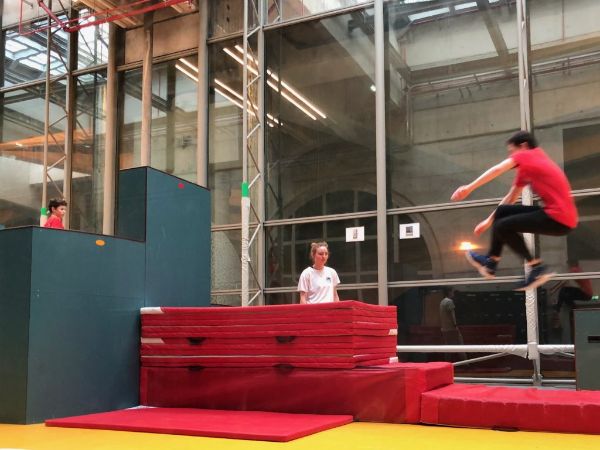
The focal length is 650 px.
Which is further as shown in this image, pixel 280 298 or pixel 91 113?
pixel 91 113

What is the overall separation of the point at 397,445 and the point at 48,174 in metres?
11.2

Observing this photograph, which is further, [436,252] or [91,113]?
[91,113]

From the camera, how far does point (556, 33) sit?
9.83 metres

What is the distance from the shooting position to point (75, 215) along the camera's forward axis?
13031 millimetres

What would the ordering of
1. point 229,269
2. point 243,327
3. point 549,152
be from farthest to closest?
point 229,269 → point 549,152 → point 243,327

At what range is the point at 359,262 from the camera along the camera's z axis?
10523 mm

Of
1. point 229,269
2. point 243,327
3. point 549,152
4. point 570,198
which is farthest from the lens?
point 229,269

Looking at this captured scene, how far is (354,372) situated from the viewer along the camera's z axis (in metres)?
5.53

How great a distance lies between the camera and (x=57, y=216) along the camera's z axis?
25.2 feet

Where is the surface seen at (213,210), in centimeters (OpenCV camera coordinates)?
(-158, -27, 1181)

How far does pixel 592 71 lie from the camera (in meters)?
9.59

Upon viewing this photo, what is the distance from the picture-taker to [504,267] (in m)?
9.58

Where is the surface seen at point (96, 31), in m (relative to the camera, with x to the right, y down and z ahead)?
(-4.24, -4.03, 13.48)

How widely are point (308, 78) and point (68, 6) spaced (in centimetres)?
578

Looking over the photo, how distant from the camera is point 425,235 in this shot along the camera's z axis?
10188 mm

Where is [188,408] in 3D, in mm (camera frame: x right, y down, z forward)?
(-1064, 1755, 6211)

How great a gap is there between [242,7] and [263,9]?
0.43m

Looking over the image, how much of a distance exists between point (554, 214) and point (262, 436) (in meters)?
2.72

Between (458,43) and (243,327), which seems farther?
(458,43)

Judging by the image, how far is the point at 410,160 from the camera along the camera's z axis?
1050 cm

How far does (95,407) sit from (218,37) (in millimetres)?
7998

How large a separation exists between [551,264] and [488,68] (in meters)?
3.22
